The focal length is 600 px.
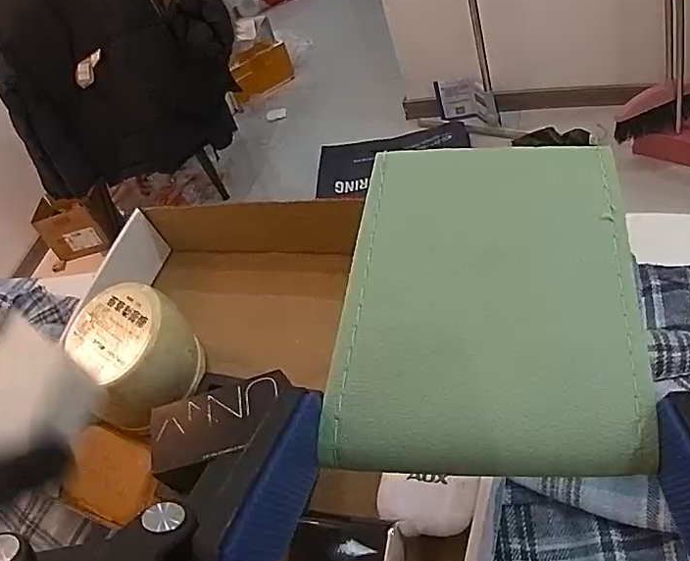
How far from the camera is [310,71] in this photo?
2244 mm

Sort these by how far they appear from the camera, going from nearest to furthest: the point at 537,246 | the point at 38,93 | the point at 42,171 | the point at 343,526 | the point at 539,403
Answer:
the point at 539,403
the point at 537,246
the point at 343,526
the point at 38,93
the point at 42,171

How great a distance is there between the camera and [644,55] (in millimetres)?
1367

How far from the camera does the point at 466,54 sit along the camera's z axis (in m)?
1.556

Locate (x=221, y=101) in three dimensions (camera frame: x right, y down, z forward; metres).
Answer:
(-0.343, -0.462, 1.533)

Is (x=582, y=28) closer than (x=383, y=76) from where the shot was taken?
Yes

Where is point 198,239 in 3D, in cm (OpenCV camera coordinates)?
(-9.3, -2.4, 37.1)

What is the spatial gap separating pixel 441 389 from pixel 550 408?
23 mm

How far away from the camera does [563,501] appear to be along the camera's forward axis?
8.46 inches

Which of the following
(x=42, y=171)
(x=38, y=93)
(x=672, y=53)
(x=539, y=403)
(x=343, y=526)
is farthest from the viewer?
(x=42, y=171)

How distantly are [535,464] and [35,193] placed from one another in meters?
2.175

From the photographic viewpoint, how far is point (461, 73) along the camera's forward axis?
1.606 metres

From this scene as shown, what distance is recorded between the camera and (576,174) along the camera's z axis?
152 mm

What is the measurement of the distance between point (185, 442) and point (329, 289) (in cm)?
11.8

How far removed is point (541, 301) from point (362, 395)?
0.045 m

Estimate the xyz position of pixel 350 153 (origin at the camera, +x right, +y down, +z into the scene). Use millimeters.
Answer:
(10, -367, 1732)

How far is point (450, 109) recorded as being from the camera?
167.2 cm

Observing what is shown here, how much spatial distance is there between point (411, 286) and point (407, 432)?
0.036 meters

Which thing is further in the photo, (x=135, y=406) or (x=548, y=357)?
(x=135, y=406)

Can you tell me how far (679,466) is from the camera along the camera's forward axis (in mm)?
92

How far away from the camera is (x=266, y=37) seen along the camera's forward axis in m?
2.123

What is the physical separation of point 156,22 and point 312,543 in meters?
1.342
